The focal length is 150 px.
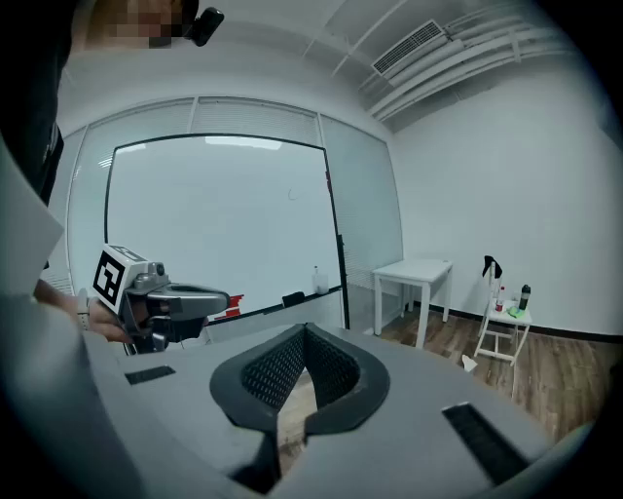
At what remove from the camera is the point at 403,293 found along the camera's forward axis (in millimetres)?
1795

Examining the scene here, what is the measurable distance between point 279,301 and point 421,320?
1.217 m

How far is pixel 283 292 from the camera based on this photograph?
2.380 ft

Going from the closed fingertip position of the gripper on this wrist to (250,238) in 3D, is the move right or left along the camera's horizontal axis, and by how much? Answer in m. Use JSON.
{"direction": "left", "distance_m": 0.270}

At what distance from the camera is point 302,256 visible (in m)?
0.779

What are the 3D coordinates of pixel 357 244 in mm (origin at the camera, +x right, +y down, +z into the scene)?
(450, -57, 1359)

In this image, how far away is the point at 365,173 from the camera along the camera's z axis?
1451mm

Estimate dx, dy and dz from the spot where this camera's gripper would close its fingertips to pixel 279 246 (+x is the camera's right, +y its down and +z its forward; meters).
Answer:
(-0.146, -0.073, 0.613)

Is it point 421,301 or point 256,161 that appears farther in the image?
point 421,301

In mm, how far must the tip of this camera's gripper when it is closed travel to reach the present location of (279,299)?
657

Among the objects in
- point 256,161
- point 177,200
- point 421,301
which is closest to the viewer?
point 177,200

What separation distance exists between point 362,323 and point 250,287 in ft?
4.198

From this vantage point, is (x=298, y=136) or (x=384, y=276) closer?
(x=298, y=136)

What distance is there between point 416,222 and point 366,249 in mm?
1042

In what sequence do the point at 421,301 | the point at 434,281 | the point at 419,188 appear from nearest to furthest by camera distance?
the point at 434,281
the point at 419,188
the point at 421,301

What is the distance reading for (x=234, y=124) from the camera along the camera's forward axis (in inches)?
32.40

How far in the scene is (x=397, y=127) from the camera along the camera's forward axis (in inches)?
65.90

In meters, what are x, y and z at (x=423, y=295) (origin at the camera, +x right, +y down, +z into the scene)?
(0.942, 0.380, 1.013)

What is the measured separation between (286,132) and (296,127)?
0.129m

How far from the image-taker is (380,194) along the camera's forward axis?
1.569 metres

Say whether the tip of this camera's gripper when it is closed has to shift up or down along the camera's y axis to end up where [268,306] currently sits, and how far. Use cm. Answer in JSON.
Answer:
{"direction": "down", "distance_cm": 22.6}

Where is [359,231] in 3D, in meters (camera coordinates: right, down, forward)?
(0.477, -0.181, 1.375)

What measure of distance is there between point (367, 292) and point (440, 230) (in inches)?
50.55

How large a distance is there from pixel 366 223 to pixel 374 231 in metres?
0.146

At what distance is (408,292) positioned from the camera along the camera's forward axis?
185.6 cm

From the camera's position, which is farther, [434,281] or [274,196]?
[434,281]

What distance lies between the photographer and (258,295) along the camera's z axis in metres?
0.663
